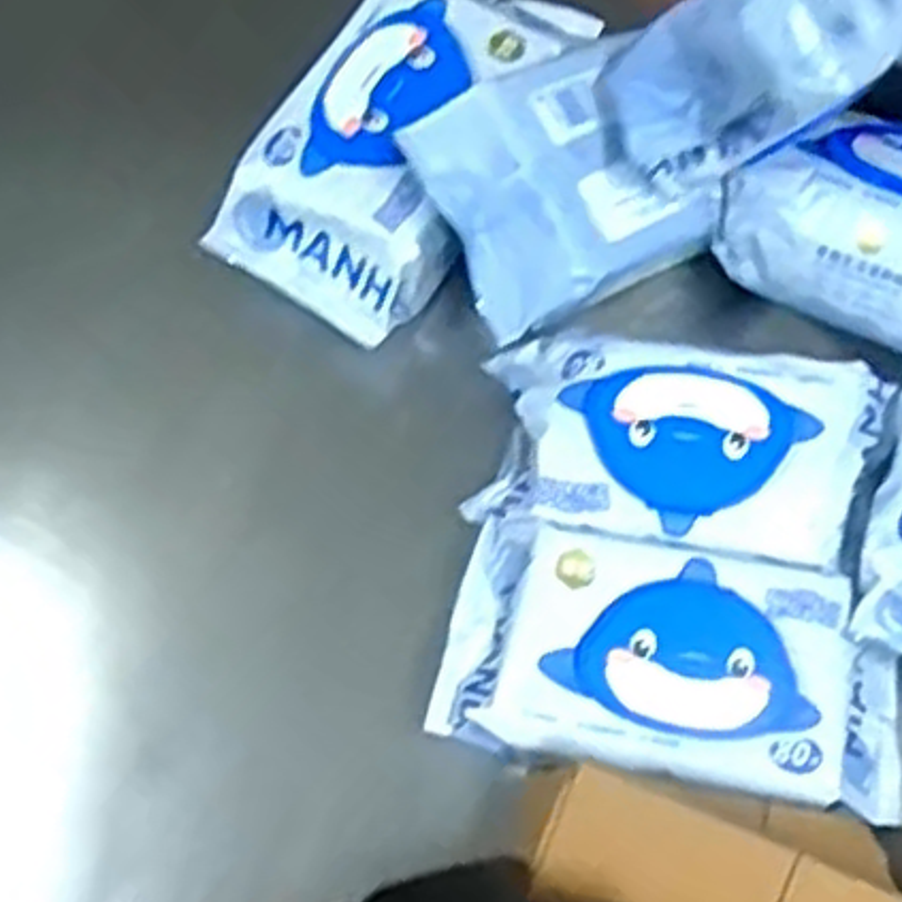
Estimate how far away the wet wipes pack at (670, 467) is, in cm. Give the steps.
Opposite edges: (489, 369), (886, 434)
Actual span ≈ 19.7 cm
Span in the image = √((886 - 489)² + (434 - 369)²) = 402 px
Focal length ≈ 1260 px
Distance from the camera = focal length · actual span / span in the image = 1260 · 19.7 / 402 = 61.7 cm
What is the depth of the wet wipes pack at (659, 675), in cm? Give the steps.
Opposite edges: (449, 618), (890, 712)
Actual span ≈ 20.8 cm
Span in the image = √((890 - 449)² + (712 - 618)²) = 451 px
Distance from the camera = focal length · actual span / span in the image = 1260 · 20.8 / 451 = 58.1 cm
